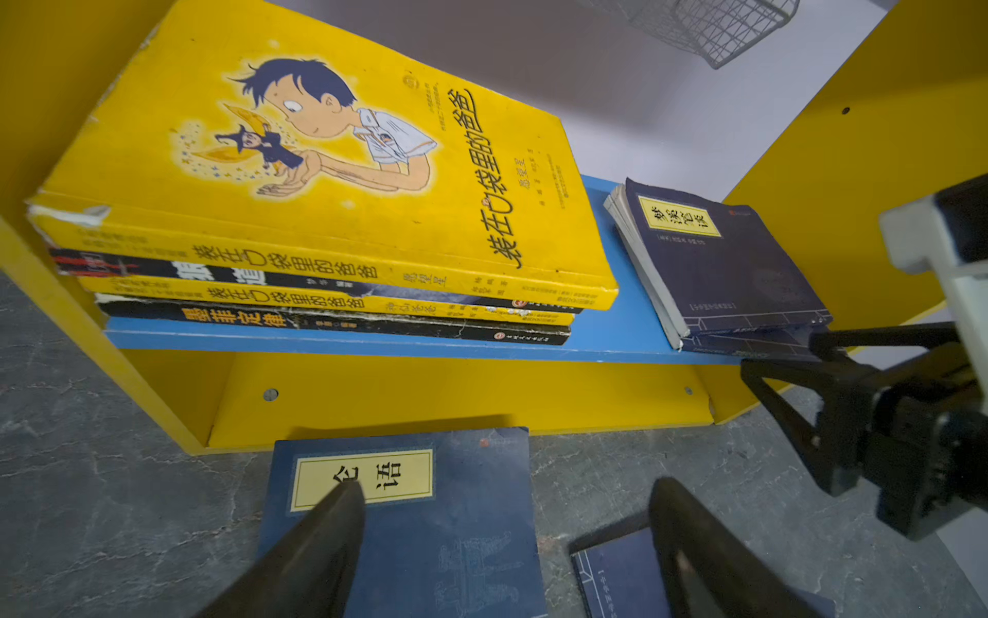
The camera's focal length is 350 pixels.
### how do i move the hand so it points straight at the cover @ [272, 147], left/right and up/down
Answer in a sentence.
Adjust 94 millimetres to the left and 78 millimetres up.

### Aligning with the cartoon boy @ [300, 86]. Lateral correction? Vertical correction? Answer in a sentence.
Adjust 95 millimetres to the left and 100 millimetres up.

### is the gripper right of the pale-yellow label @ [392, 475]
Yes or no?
yes

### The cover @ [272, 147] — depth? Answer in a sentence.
The cover @ [272, 147] sits about 144 millimetres away.

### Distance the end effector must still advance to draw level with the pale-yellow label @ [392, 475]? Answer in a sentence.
It's 112 millimetres.

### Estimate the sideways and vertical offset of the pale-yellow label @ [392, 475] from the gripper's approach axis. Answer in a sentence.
In the end effector's frame, pointing the fingers straight at the pale-yellow label @ [392, 475] calls for a shift of 78 millimetres to the left and 132 millimetres down.

